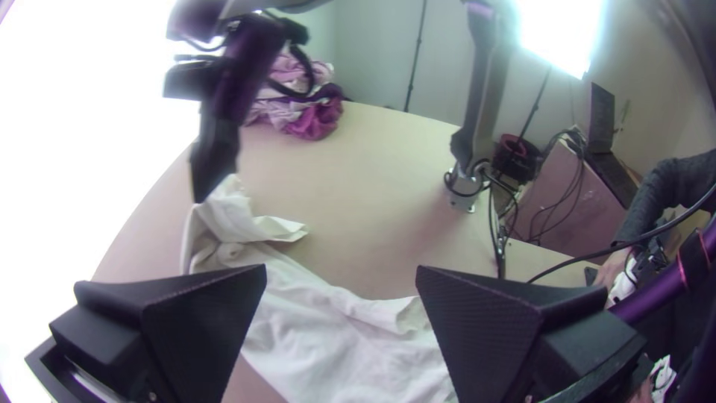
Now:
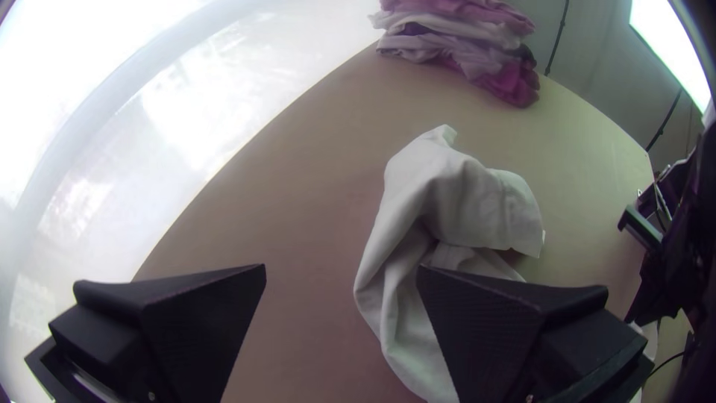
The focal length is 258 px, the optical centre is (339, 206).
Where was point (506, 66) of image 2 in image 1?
[305, 111]
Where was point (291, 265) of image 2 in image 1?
[159, 272]
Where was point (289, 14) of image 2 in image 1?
[159, 103]
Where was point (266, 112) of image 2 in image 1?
[146, 182]
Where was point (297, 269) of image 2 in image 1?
[162, 273]
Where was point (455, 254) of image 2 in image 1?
[226, 248]
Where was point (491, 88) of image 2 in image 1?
[293, 132]
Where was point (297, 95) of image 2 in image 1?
[165, 167]
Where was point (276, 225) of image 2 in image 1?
[151, 252]
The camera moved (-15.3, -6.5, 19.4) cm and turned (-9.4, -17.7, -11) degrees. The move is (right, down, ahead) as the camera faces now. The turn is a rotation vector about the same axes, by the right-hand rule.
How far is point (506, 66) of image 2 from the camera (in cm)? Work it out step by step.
In image 1: (305, 111)
Lens distortion: too large to triangulate
Depth ≈ 33.6 cm
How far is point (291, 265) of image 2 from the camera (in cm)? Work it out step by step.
In image 1: (159, 272)
Lens distortion: too large to triangulate
Depth ≈ 26.5 cm
